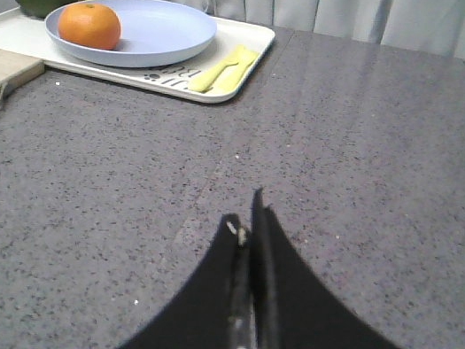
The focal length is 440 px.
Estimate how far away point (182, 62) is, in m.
0.573
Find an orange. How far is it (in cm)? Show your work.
Position in the image: (89, 25)
Edge pixels: (86, 45), (93, 2)
Size in the image = sqrt((93 - 86)**2 + (45 - 2)**2) = 44 px
Physical size ~ 5.6 cm
Distance from the camera = focal length * physical size / size in the image = 440 * 5.6 / 44 = 56.0 cm
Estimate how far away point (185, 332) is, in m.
0.065
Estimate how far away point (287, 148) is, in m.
0.429
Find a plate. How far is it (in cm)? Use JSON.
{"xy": [164, 32], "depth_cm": 66.2}
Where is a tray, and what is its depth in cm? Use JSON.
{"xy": [10, 30], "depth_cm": 60.5}
